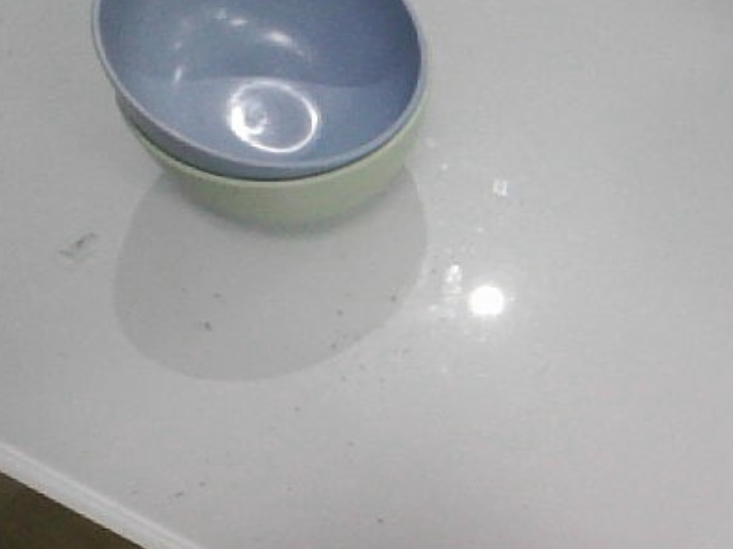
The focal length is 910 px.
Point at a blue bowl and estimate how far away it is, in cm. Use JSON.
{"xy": [255, 76], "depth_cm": 44.2}
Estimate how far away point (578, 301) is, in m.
0.423
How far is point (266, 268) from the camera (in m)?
0.421
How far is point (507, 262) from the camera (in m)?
0.431
